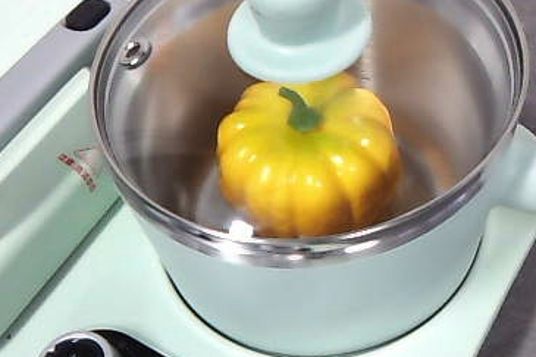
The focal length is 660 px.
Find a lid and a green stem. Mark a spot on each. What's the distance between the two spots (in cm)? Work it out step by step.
Lid: at (348, 162), depth ~ 26.7 cm
Green stem: at (303, 118), depth ~ 27.5 cm
Offset in the image plane ~ 2.7 cm
Depth offset = 27.5 - 26.7 = 0.8 cm
Distance = sqrt(offset in the image plane**2 + depth offset**2) = sqrt(2.7**2 + 0.8**2) = 2.8 cm
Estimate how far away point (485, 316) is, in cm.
27.9
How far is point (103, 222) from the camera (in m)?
0.323
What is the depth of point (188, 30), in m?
0.278
